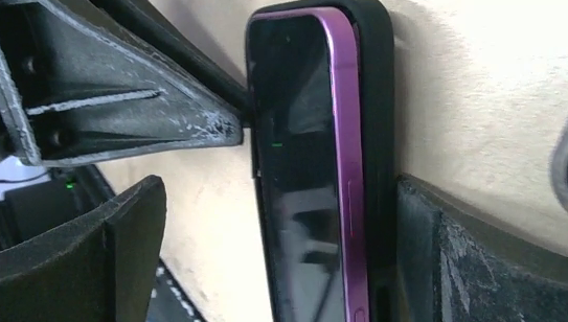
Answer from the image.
distance camera point (201, 301)
(Unit: cm) Round it. Return JSON.
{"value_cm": 30}
Is point (265, 72) nearer to the camera than point (547, 312), or the other way round? Return JSON.
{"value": "point (547, 312)"}
How distant is point (547, 312) from point (201, 301), in cm? Round it. Return JSON.
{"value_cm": 26}
Which one is closer up, point (530, 113) or point (327, 238)? Return JSON.
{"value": "point (530, 113)"}
